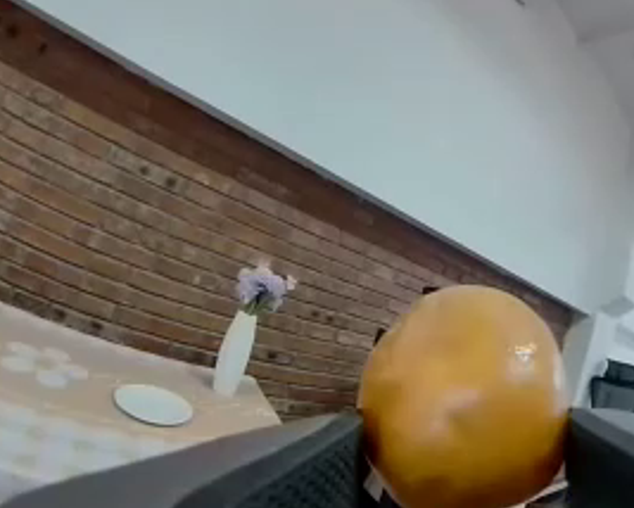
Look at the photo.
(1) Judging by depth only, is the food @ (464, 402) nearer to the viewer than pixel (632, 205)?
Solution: yes
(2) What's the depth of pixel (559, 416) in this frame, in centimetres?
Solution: 7.3 centimetres
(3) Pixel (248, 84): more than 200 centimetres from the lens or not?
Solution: no
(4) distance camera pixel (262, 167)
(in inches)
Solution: 49.2 inches
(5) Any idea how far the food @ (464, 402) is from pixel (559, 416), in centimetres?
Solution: 2.7 centimetres
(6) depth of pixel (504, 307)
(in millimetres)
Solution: 87 millimetres
